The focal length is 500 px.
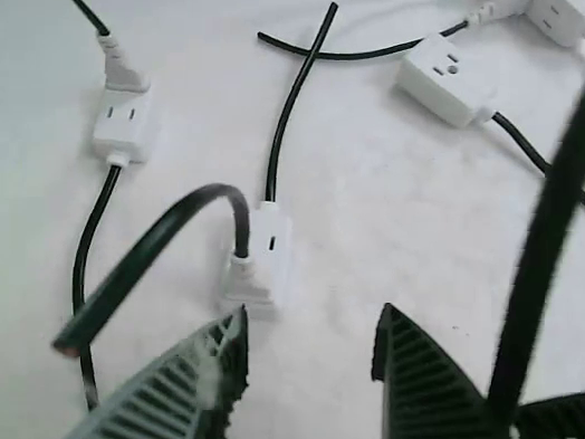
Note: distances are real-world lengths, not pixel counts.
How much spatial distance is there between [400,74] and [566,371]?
17.2 cm

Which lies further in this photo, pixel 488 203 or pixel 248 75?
pixel 248 75

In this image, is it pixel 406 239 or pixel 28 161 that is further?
pixel 28 161

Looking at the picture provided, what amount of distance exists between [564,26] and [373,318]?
0.205m

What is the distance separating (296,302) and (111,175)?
12.0 centimetres

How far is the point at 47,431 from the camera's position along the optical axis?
0.221m

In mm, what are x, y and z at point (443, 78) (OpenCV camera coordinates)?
(81, -75, 275)

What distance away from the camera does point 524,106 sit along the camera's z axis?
0.290 meters

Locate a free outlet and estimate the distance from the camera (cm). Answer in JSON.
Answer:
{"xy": [444, 75], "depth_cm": 27.6}

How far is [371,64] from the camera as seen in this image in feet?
1.005

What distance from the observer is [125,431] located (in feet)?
0.272

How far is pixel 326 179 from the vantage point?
274mm

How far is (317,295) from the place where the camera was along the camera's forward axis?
245mm

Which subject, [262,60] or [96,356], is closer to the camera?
[96,356]

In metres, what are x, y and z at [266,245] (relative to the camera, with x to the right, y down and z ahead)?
(-0.012, 0.012, 0.235)

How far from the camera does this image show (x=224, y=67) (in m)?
0.310

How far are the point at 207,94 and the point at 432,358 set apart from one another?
0.236m

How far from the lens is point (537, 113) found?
0.945 ft
